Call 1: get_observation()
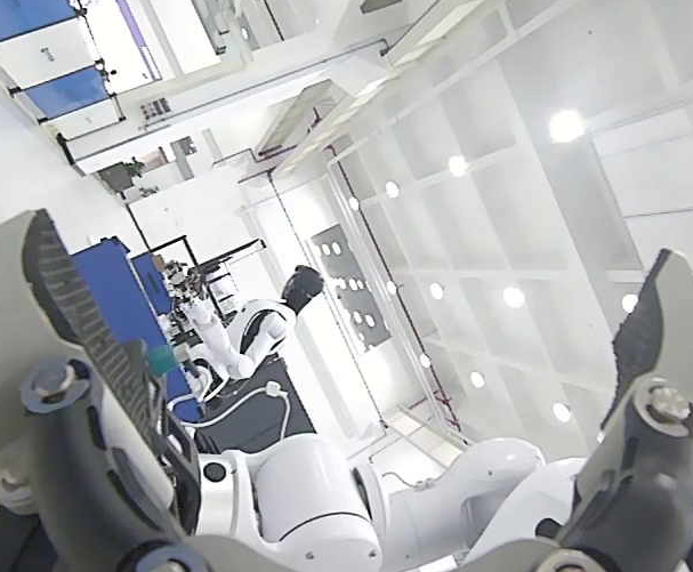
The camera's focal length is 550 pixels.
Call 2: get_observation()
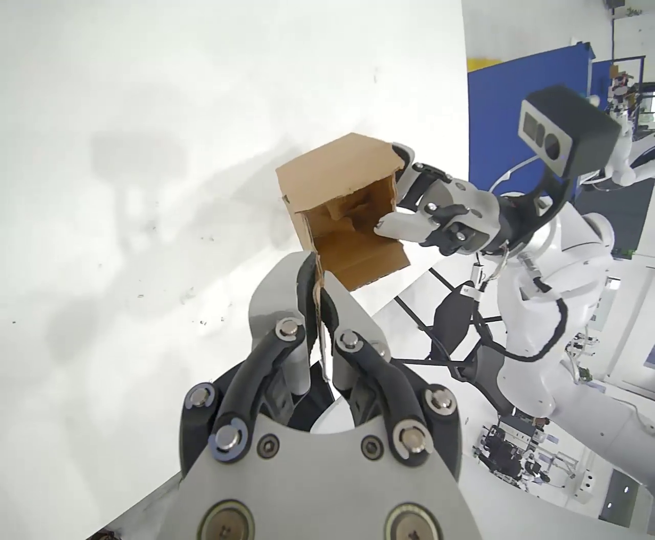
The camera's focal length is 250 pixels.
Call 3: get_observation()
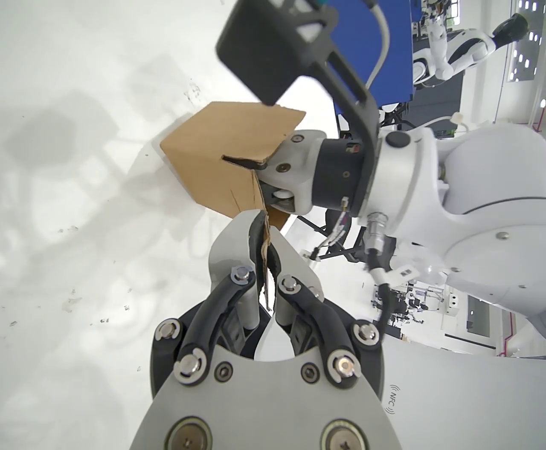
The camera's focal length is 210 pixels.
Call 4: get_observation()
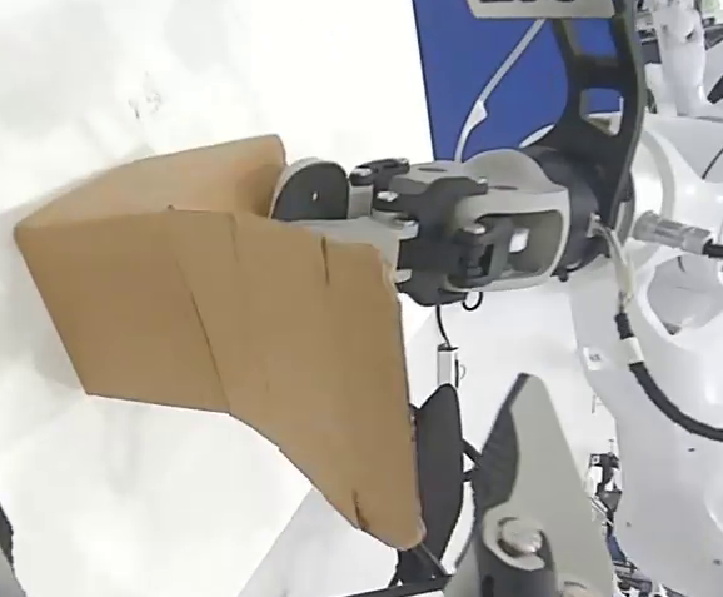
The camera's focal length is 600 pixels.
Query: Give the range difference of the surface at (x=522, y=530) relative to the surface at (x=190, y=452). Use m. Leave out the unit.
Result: -0.22
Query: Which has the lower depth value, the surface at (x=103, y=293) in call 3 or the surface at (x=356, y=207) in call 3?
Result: surface at (x=356, y=207) in call 3
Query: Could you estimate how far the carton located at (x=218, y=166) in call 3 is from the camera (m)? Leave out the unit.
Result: 0.17
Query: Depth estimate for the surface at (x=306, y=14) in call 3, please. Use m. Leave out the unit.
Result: 0.08
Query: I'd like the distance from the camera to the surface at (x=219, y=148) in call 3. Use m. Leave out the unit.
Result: 0.17
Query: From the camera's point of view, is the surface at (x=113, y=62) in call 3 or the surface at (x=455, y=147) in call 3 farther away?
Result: surface at (x=113, y=62) in call 3
